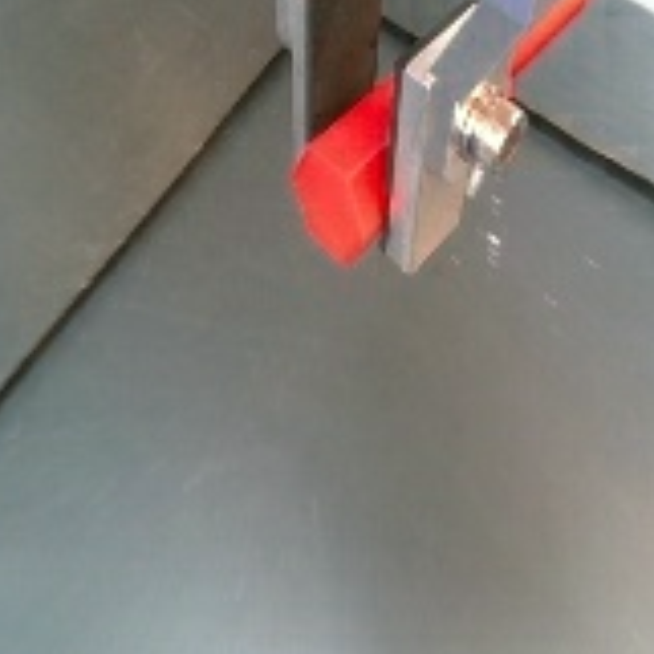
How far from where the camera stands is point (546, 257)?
0.946 feet

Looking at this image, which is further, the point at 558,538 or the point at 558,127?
the point at 558,127

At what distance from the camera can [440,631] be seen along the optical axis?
0.756 ft

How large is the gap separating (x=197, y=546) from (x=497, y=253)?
162mm

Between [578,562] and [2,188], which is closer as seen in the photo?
[578,562]

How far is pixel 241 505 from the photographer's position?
0.828 feet

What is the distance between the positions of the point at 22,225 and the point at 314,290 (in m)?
0.127

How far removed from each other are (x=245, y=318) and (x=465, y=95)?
185mm

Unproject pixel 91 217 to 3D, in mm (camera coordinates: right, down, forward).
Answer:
(-106, -37, 287)

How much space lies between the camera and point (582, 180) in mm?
304

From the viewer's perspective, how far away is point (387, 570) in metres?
0.240

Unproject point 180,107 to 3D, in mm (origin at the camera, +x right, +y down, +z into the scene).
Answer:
(-71, -80, 308)

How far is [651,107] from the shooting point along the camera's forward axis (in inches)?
11.32

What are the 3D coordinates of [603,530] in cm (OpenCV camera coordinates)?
(10.5, 5.8, 24.1)

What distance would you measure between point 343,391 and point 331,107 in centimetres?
13.0

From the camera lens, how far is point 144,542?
0.249 metres

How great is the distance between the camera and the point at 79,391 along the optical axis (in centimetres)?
27.5

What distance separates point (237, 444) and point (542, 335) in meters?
0.134

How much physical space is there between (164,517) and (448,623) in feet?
0.370

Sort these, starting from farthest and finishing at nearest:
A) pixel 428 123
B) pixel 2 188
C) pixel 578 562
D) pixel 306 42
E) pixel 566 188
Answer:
pixel 566 188 → pixel 2 188 → pixel 578 562 → pixel 306 42 → pixel 428 123

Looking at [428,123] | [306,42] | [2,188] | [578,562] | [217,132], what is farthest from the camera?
[217,132]

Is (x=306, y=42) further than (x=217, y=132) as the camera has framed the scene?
No

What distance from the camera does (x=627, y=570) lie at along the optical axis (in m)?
0.235
